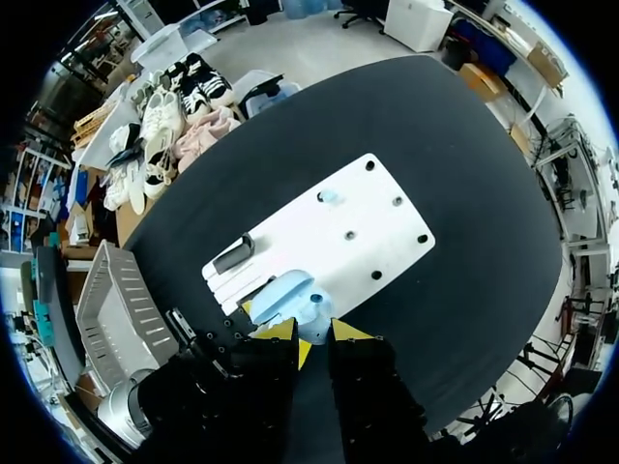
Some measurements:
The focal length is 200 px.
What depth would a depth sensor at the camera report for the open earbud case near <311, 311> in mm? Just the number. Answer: 110
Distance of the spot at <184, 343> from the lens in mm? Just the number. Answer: 130
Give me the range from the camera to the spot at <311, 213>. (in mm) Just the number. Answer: 260
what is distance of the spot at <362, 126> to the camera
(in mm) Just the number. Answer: 275
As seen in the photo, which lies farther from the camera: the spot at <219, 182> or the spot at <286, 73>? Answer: spot at <286, 73>
